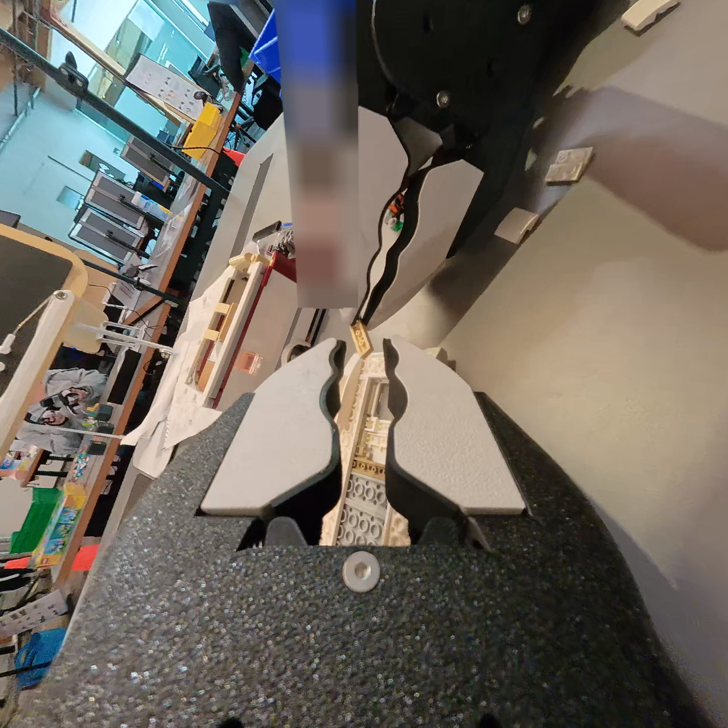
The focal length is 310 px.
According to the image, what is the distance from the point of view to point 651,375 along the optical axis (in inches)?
4.43

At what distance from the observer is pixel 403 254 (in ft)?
0.488

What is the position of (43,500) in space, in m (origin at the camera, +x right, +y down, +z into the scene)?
(-1.460, 0.622, 1.393)

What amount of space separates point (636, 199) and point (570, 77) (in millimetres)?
104

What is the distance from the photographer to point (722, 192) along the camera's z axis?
0.381ft

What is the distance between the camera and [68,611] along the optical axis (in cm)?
306.4

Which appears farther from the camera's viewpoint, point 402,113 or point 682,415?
point 402,113

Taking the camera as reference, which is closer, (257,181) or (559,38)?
(559,38)

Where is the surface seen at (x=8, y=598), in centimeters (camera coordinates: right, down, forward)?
(-475.6, 314.3, 408.6)

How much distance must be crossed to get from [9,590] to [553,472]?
696.0 cm

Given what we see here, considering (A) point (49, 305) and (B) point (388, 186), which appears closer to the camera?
(B) point (388, 186)

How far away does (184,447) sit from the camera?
14.85 inches

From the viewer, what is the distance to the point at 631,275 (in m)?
0.127

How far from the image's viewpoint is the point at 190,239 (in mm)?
1746

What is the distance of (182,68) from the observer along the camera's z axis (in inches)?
187.83

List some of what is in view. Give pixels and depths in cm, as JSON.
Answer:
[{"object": "white brick assembly", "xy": [366, 433], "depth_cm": 18.6}, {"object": "plate", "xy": [361, 339], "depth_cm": 16.0}, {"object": "grey tile", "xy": [514, 228], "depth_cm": 16.6}]

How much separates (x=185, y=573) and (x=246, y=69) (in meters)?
2.764

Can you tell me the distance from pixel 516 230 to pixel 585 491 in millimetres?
130
